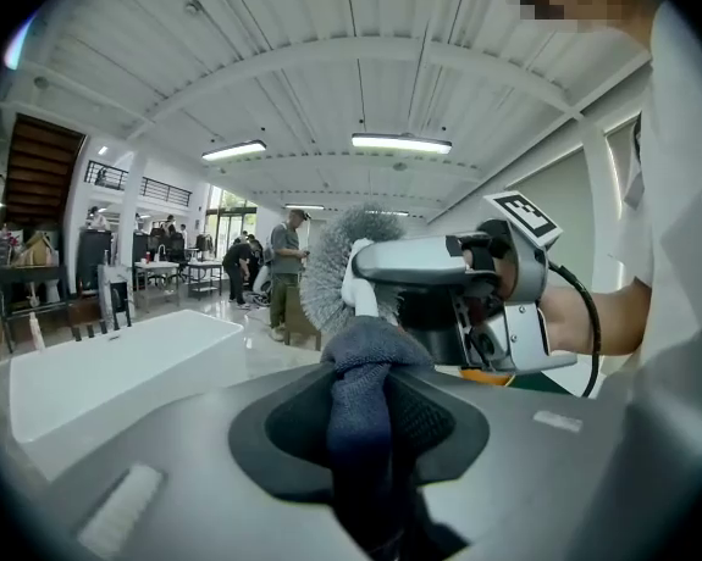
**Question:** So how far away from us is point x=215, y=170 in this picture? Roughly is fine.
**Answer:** Close to 3.1 m.

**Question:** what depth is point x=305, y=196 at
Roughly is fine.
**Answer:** Point x=305, y=196 sits about 4.7 m away.

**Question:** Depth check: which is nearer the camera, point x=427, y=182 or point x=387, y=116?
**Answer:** Point x=387, y=116, it seems.

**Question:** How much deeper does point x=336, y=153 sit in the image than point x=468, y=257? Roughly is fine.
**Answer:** It's 2.6 m deeper.

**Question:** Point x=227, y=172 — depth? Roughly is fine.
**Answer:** About 3.1 m from the camera.

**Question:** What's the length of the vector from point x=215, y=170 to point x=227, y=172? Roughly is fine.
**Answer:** Somewhere around 0.5 m.

